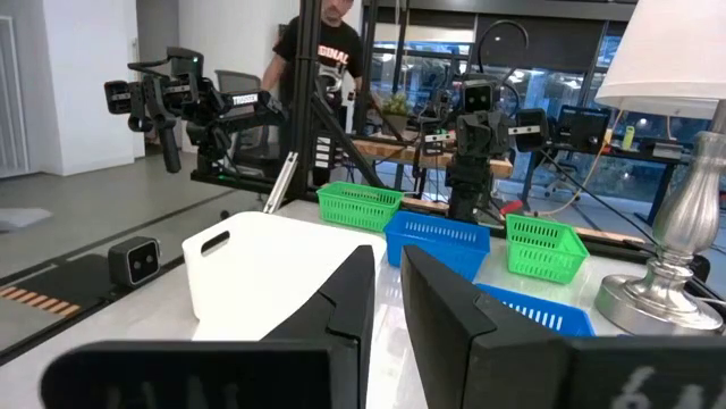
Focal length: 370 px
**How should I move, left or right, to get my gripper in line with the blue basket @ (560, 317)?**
right

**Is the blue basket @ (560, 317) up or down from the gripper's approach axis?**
down

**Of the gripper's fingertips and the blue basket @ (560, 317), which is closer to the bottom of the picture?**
the blue basket @ (560, 317)

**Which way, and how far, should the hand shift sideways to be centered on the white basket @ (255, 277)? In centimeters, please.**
14.8 centimeters to the left

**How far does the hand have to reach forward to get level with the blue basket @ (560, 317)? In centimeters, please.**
22.5 centimeters

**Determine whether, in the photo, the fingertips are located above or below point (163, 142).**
below

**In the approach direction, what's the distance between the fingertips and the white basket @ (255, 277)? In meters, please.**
0.317 meters

